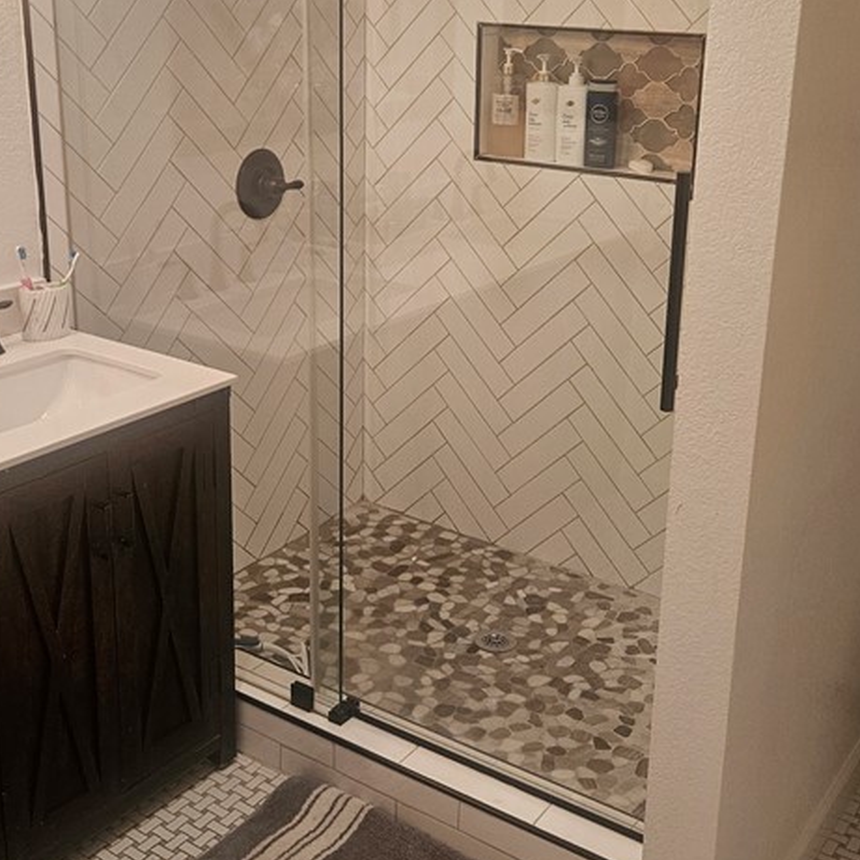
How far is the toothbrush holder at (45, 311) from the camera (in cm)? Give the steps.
Edge pixels: (44, 280), (44, 342)
Real size ≈ 12.5 cm
Size in the image = 342 - 280 = 62 px
Focal length ≈ 1270 px
Depth = focal length · real size / size in the image = 1270 · 12.5 / 62 = 256.0 cm
